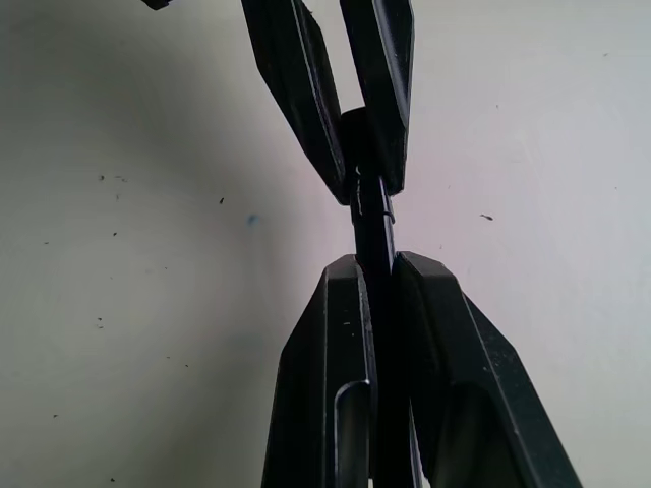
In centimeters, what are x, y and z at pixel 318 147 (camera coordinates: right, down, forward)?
(0.0, -2.3, 9.7)

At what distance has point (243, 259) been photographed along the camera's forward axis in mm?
123

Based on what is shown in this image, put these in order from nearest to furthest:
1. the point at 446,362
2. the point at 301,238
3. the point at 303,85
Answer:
the point at 446,362, the point at 303,85, the point at 301,238

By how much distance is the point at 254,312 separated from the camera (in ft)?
0.380

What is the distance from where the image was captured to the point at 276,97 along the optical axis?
94 mm

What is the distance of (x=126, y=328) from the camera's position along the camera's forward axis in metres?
0.112

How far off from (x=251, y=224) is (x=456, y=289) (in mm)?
74

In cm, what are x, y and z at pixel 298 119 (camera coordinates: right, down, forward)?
(-0.5, -2.9, 9.4)

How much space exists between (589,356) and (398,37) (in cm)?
11.1

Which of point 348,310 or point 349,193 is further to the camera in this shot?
point 349,193

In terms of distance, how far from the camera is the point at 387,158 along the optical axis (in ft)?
0.334

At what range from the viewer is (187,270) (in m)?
0.121

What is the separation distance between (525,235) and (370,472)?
0.105m

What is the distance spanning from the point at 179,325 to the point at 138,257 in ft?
0.085

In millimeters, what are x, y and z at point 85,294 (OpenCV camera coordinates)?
(-67, 15, 114)

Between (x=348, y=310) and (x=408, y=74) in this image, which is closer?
(x=348, y=310)

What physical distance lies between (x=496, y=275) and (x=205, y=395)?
0.097m

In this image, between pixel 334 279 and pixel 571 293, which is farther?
pixel 571 293

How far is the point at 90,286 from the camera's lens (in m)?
0.115

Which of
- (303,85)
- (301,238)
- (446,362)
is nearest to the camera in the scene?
(446,362)

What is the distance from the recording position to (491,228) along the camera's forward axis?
0.450 ft

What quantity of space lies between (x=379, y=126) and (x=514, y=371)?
0.064 meters

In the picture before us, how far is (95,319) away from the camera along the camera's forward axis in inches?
4.40
